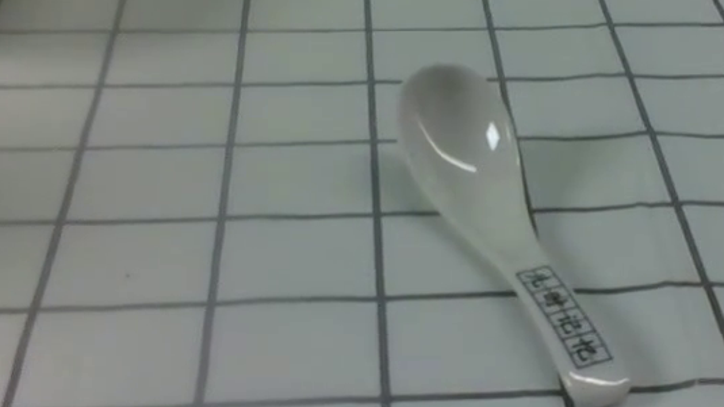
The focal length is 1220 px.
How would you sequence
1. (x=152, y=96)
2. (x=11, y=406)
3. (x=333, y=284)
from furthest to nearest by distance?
1. (x=152, y=96)
2. (x=333, y=284)
3. (x=11, y=406)

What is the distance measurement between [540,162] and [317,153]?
0.249 feet

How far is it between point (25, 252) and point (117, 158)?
2.03 inches

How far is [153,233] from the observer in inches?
15.29

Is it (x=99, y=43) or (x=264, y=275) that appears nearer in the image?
(x=264, y=275)

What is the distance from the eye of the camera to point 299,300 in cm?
36.2

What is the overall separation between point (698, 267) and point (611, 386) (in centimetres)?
6.6

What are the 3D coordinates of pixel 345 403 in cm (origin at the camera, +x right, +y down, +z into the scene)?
(-0.4, 5.3, 32.8)

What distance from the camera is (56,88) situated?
45.6 cm

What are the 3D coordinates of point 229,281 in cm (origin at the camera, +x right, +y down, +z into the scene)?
(-3.9, 2.3, 36.9)

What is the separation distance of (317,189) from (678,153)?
0.125 meters

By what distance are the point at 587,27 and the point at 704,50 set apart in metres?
0.048

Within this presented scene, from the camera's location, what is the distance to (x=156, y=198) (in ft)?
1.321

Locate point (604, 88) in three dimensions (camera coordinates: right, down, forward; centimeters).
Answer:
(9.0, -4.3, 45.2)

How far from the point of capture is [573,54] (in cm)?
47.1

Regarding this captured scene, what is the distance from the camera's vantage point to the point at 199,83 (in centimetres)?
45.8

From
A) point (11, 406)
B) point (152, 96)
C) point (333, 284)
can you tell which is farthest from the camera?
point (152, 96)

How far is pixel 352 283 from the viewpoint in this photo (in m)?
0.367

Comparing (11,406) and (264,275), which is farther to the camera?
(264,275)

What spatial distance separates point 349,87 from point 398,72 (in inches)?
0.83

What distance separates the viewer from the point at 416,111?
39.3cm

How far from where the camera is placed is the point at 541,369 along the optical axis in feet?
1.101
